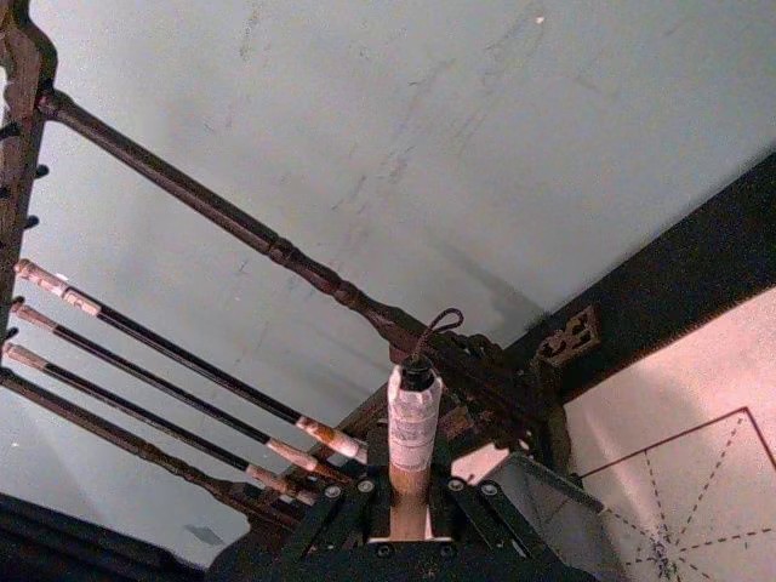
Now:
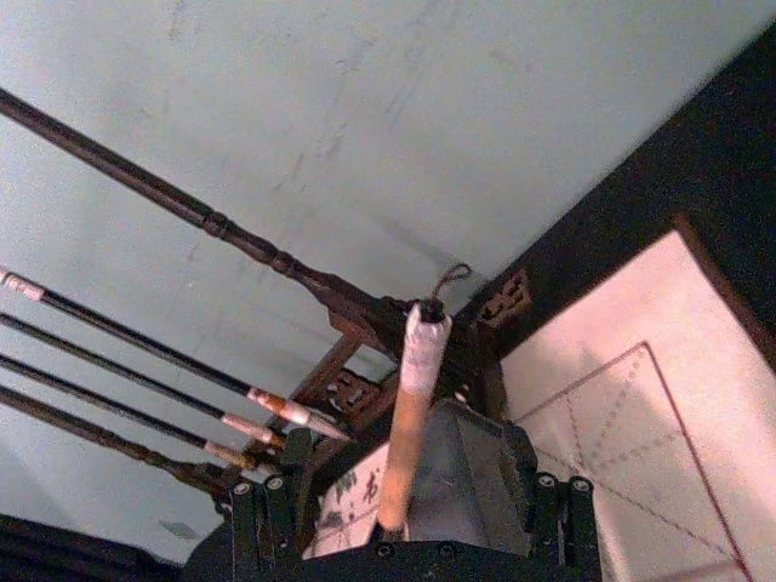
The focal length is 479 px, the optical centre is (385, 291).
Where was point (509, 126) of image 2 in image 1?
[587, 156]
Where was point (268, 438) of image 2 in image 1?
[313, 466]
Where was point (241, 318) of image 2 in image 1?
[286, 335]
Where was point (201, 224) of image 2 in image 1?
[266, 251]
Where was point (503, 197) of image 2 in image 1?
[573, 228]
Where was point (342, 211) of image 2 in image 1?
[400, 235]
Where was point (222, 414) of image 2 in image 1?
[268, 439]
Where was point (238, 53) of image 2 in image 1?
[307, 71]
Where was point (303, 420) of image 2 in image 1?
[352, 452]
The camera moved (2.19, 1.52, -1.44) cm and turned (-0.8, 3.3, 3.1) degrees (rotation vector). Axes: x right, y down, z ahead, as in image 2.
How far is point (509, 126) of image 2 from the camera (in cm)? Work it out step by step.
Same point in image 1: (587, 156)
Lens distortion: small
Corrected for the turn = (587, 156) rotated by (0.8, -3.3, -3.1) degrees = (548, 142)
Disparity in x = 548 − 509 = 39 px
Pixels from centre = 548 − 385 = 163 px
Depth = (focal length × move right − pixels from centre × move ahead) ÷ disparity = (479 × 2.19 − 163 × (-1.44)) ÷ 39 = (1049.01 − (-234.72)) ÷ 39 = 1283.73 ÷ 39 = 32.9 cm
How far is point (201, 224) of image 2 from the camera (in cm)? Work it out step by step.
Same point in image 1: (266, 251)
Lens distortion: small
Corrected for the turn = (266, 251) rotated by (0.8, -3.3, -3.1) degrees = (234, 251)
Disparity in x = 234 − 201 = 33 px
Pixels from centre = 234 − 385 = -151 px
Depth = (focal length × move right − pixels from centre × move ahead) ÷ disparity = (479 × 2.19 − (-151) × (-1.44)) ÷ 33 = (1049.01 − 217.44) ÷ 33 = 831.57 ÷ 33 = 25.2 cm
